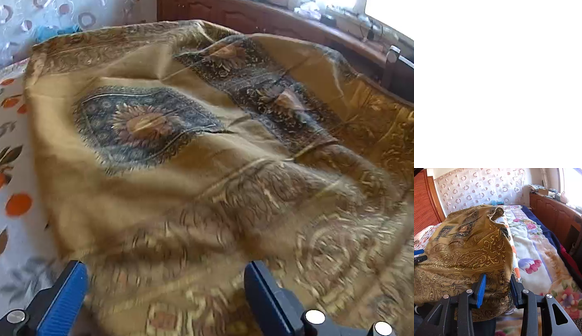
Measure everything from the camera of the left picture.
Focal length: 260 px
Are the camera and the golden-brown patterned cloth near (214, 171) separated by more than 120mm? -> yes
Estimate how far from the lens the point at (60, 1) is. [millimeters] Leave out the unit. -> 1345
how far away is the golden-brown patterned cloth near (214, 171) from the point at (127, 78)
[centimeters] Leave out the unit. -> 14.0
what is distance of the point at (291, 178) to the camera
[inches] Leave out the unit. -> 6.1
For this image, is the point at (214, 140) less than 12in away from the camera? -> yes
